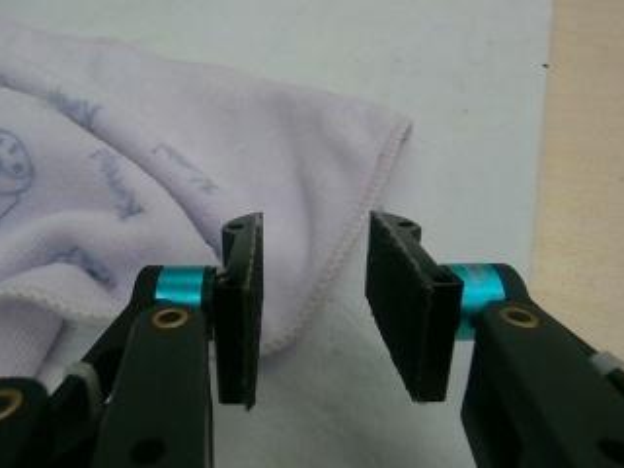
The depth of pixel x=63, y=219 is 11.0cm.
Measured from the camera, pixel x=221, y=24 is 22.8cm away.
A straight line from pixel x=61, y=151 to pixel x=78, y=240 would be 3.2cm long.
